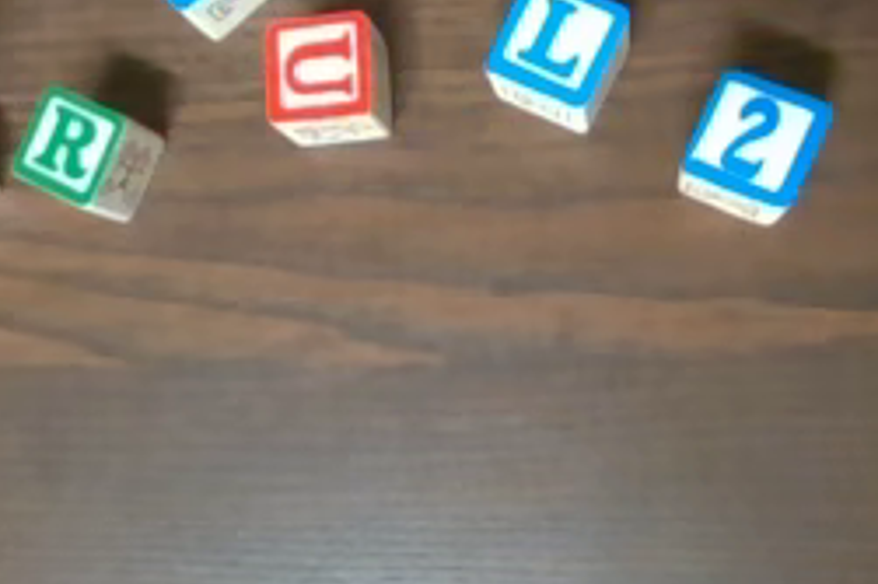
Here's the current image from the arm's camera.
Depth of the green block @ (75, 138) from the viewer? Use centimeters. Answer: 33.9 cm.
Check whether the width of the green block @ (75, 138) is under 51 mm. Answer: yes
